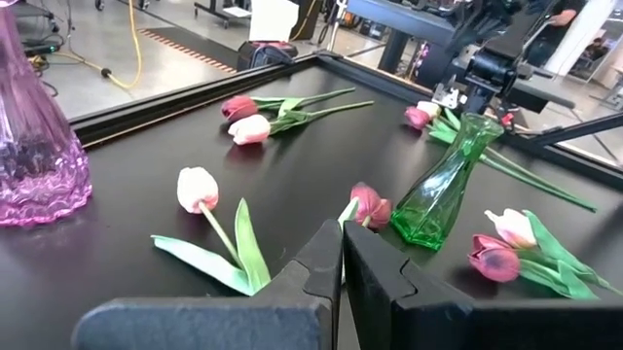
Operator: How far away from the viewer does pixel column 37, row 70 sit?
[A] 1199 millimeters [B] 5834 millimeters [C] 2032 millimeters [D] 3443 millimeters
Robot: [C] 2032 millimeters
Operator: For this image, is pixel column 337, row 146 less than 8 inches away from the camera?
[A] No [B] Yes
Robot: [A] No
